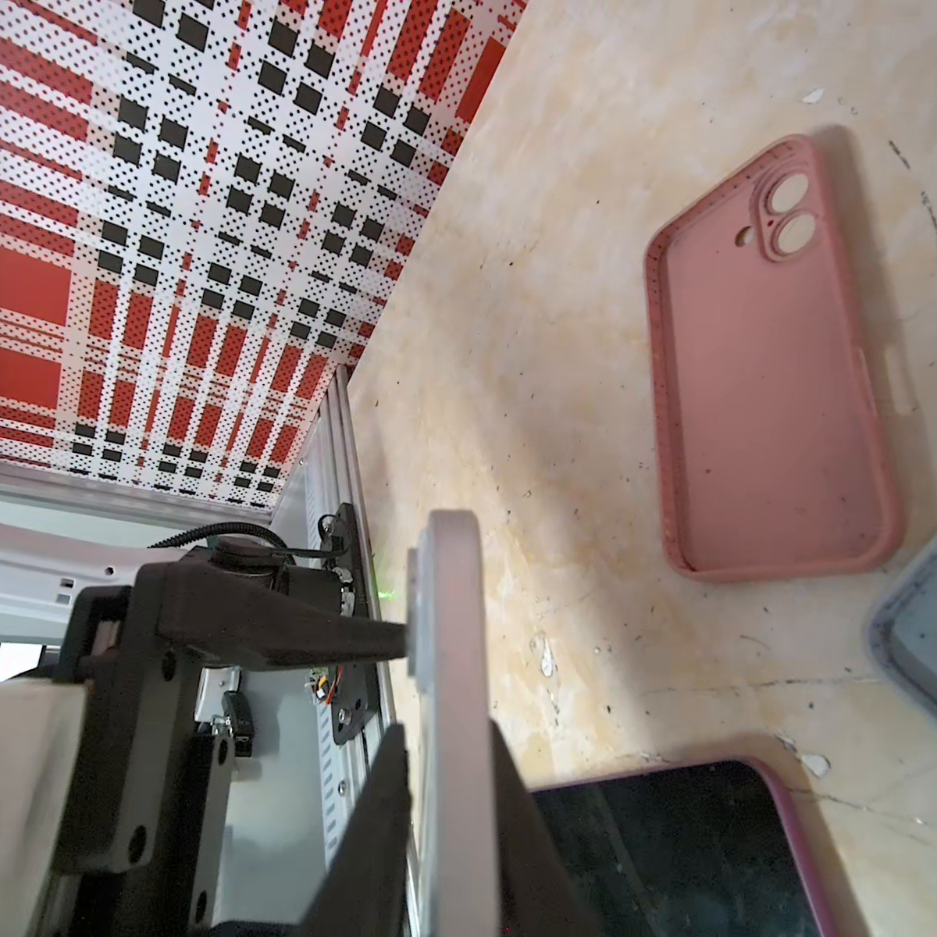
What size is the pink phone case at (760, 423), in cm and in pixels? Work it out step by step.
Real span ≈ 15.6 cm
Edge pixels: (712, 191), (792, 577)
Apparent span = sqrt((792 - 712)^2 + (577 - 191)^2) = 394 px
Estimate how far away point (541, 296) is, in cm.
32.9
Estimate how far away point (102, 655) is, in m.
0.140
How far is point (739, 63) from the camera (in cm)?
23.5
